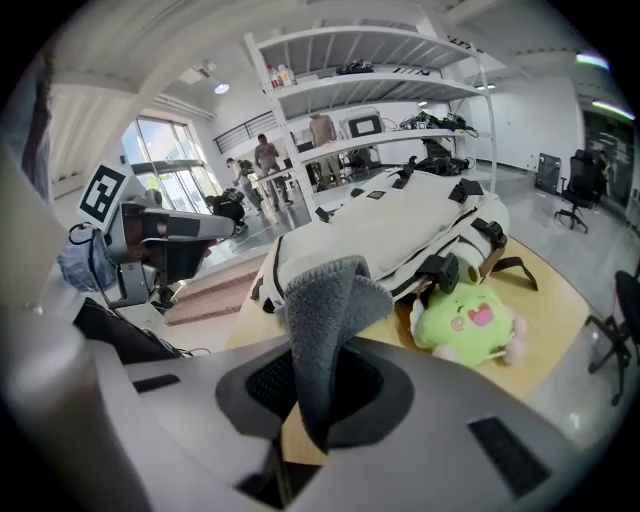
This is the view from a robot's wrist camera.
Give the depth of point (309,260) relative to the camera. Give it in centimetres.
22.2 cm.
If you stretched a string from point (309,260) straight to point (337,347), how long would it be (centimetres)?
15.7 cm.
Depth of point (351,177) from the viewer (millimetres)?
4376 mm.
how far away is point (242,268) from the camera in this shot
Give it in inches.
68.2 in.
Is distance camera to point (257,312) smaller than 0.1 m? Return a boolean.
False
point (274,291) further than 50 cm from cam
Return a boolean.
False
